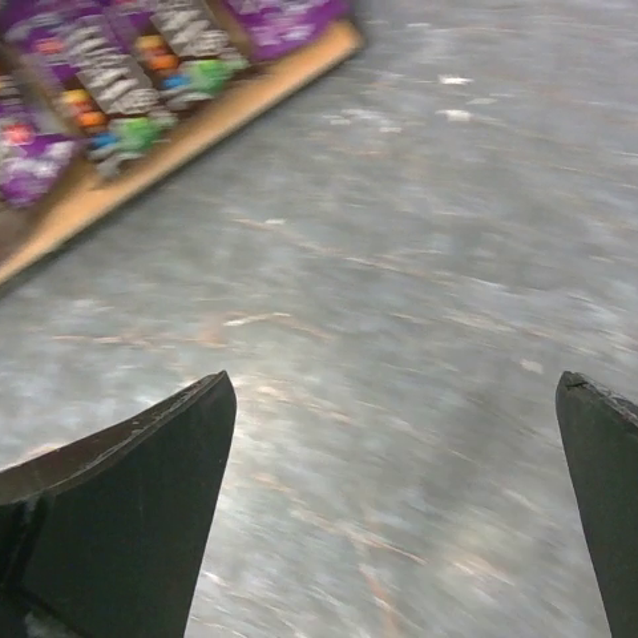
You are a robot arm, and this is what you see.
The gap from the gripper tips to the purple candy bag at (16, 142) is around 281 millimetres.
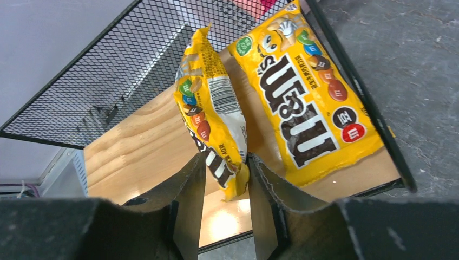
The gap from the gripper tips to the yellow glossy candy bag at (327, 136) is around 62 millimetres.
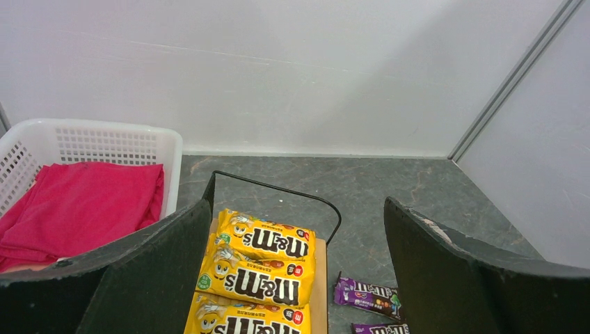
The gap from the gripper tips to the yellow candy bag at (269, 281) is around 185 millimetres.
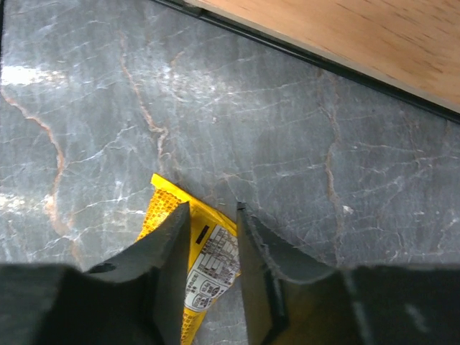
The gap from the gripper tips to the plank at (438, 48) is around 121 millimetres.
